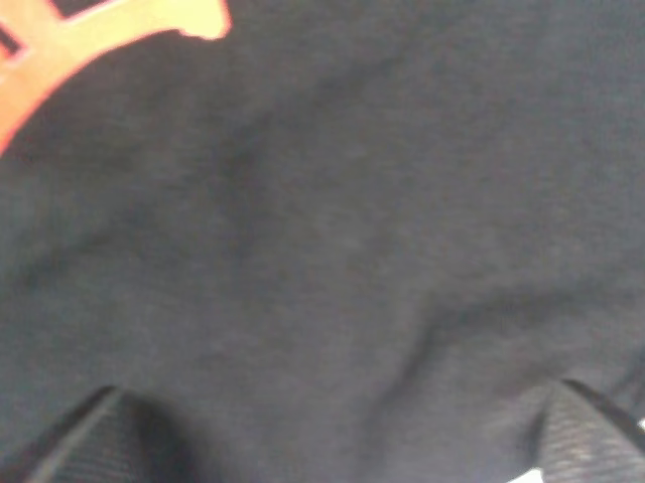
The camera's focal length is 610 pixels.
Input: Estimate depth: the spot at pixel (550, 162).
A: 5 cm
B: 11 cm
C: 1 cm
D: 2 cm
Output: B: 11 cm
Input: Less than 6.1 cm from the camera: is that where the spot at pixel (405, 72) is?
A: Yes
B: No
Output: B: No
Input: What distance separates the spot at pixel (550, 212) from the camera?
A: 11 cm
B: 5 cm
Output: A: 11 cm
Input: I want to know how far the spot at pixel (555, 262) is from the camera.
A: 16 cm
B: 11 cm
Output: B: 11 cm
